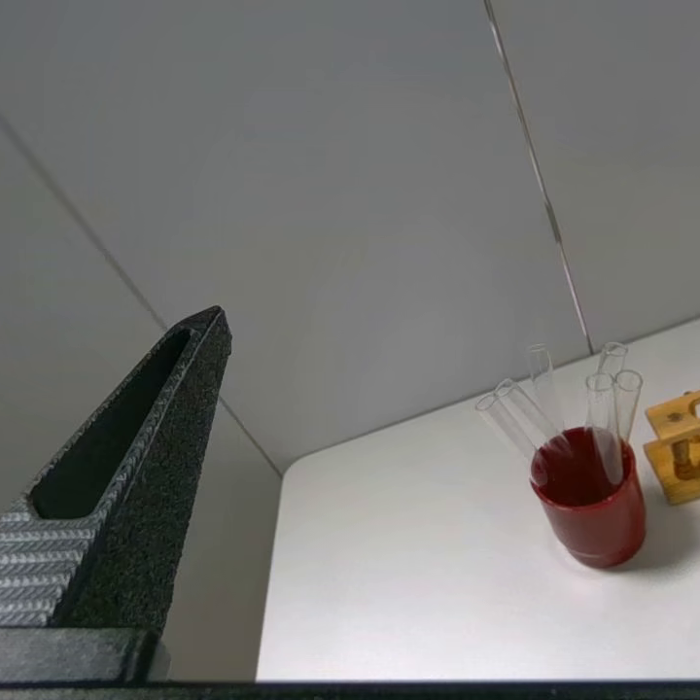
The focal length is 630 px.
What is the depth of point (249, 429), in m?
0.743
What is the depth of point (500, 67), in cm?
52.1
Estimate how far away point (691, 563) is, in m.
0.485
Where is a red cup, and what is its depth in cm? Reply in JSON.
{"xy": [597, 511], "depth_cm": 45.4}
